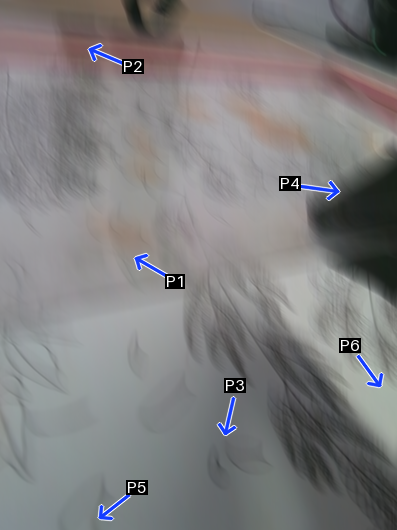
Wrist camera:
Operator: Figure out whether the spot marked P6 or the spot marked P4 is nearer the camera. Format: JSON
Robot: {"estimate": "spot marked P4"}
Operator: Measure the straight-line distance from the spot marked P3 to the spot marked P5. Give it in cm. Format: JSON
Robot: {"estimate_cm": 2.8}
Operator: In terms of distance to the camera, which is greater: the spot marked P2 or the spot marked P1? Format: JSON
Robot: {"estimate": "spot marked P2"}
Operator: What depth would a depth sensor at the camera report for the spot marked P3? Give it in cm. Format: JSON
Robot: {"estimate_cm": 7.9}
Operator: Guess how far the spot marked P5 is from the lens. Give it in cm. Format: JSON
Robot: {"estimate_cm": 6.5}
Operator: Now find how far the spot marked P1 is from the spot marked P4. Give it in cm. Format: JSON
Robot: {"estimate_cm": 6.4}
